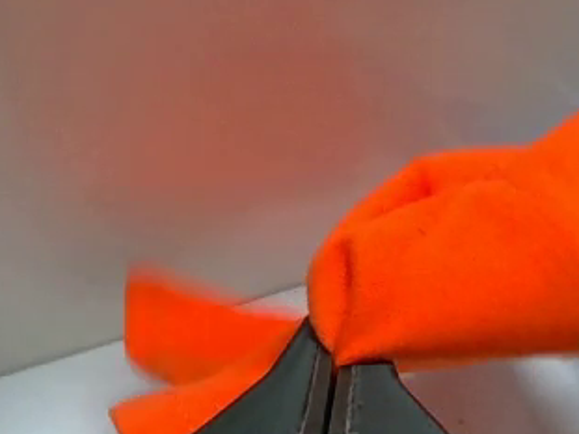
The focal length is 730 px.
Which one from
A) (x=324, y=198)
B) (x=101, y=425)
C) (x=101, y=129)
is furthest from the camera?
(x=324, y=198)

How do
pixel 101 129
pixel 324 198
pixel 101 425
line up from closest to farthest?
1. pixel 101 129
2. pixel 101 425
3. pixel 324 198

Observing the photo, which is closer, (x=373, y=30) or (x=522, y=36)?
(x=373, y=30)

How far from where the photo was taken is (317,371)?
0.363 ft

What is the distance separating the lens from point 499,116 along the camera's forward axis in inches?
30.71

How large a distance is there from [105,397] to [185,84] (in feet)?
0.976

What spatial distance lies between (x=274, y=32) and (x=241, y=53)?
0.097 ft

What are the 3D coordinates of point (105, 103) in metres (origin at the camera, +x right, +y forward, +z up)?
(-0.129, 0.537, 0.080)

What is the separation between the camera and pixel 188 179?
62.9cm

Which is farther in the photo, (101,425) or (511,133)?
(511,133)

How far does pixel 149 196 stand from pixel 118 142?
6.8 centimetres

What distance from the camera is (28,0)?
460 mm

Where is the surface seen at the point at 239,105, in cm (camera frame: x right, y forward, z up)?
(-3.9, 59.6, 8.9)

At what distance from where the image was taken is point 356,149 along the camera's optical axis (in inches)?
27.80

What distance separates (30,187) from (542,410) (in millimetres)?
529

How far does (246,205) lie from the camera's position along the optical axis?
2.249 feet

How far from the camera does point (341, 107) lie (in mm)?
654

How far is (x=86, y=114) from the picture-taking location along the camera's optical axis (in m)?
0.536

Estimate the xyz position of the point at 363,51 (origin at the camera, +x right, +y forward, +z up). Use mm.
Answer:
(64, 620, 139)

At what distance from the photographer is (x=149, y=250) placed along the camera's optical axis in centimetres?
66.4

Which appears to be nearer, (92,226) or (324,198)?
(92,226)

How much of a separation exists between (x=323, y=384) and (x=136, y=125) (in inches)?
19.06

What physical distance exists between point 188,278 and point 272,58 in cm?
24.3
